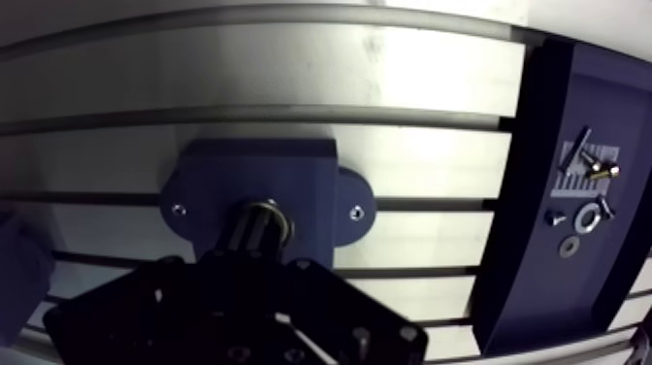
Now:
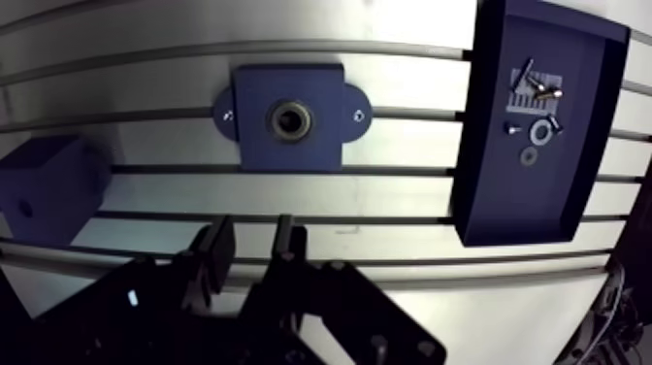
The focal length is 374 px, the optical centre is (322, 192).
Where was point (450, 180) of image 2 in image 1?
[472, 279]
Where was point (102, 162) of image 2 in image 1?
[41, 247]
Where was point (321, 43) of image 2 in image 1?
[305, 108]
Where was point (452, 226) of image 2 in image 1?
[469, 327]
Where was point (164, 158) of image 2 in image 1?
[110, 250]
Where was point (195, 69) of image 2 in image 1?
[134, 143]
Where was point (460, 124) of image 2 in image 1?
[490, 215]
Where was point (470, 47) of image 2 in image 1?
[511, 114]
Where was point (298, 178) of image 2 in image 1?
hidden
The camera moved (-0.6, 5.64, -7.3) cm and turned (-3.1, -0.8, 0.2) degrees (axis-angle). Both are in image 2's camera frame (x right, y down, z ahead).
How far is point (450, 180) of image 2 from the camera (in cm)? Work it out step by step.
Same point in image 1: (472, 279)
Lens distortion: too large to triangulate
Estimated depth ≈ 30.5 cm
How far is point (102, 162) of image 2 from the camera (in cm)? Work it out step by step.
Same point in image 1: (41, 247)
Lens distortion: too large to triangulate
Estimated depth ≈ 29.1 cm
